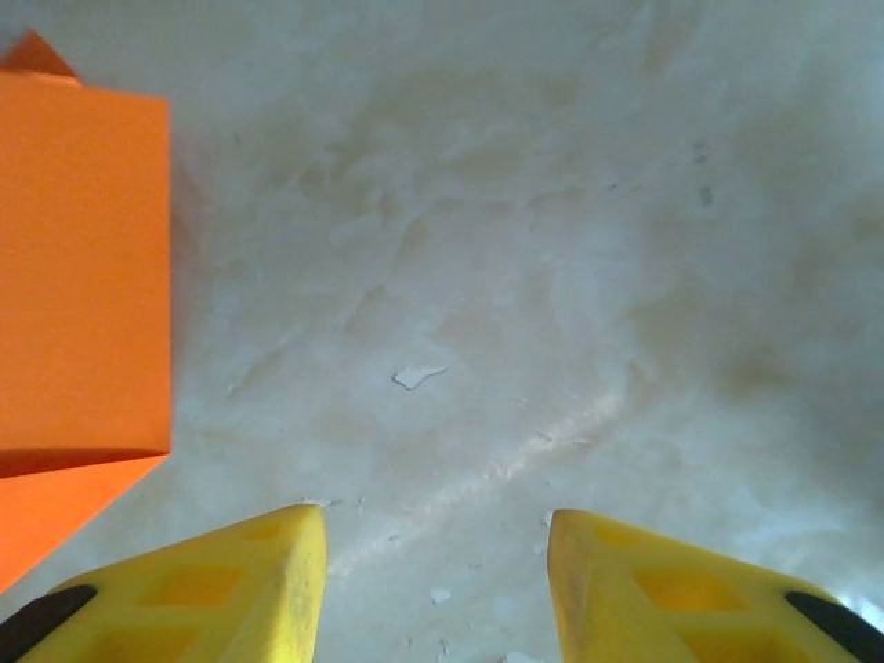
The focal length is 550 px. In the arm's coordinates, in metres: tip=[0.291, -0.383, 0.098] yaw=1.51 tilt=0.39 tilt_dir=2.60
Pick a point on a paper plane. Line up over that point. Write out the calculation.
Paper plane: at (83, 263)
Where the gripper would land: (389, 413)
Error right in the picture ≈ -0.086 m
Error up in the picture ≈ 0.047 m
Picture right, in the arm's axes = (cos(yaw), sin(yaw)) = (cos(1.51), sin(1.51)) = (0.061, 0.998)
Picture up, in the arm's axes = (-sin(yaw), cos(yaw)) = (-0.998, 0.061)
Move = error right × picture right + error up × picture up = -0.086 × (0.061, 0.998) + 0.047 × (-0.998, 0.061) = (-0.052, -0.083) m
Target = tip + move = (0.291, -0.383) + (-0.052, -0.083) = (0.239, -0.466) m
Length of the move = √((-0.052)² + (-0.083)²) = 0.098 m
Lined up to begin with (within 0.02 m)? 0.098 ≥ 0.02, so no
